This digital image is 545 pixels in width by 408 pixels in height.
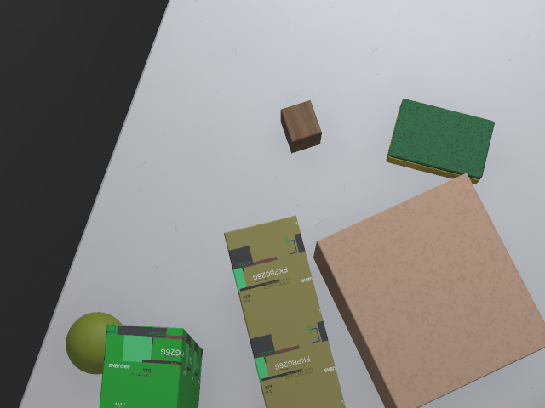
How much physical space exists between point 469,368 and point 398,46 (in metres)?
0.340

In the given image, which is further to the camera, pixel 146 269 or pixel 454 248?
pixel 146 269

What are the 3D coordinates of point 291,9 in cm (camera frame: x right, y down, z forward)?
(1.9, -19.7, 104.7)

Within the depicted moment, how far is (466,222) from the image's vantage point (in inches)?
35.74

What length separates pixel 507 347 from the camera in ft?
2.901

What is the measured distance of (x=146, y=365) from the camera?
764 mm

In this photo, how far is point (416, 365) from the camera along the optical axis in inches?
34.69

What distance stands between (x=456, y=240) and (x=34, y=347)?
0.801 meters

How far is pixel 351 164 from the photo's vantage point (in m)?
1.012

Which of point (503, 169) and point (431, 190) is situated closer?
point (431, 190)

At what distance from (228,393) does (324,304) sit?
4.84 inches

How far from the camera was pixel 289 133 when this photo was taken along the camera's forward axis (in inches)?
38.45

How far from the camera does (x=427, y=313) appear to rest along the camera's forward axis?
891mm

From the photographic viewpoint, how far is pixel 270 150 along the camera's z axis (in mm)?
1015

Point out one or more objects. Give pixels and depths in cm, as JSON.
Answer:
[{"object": "sponge", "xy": [440, 141], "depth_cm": 98.7}, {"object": "block", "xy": [301, 127], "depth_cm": 97.6}, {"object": "ball", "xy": [88, 342], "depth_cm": 91.9}, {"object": "box", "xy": [430, 295], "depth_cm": 89.4}]

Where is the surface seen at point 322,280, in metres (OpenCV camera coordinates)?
(0.048, 0.074, 0.987)

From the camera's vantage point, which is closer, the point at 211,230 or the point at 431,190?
the point at 431,190

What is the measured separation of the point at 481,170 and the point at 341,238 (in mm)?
169
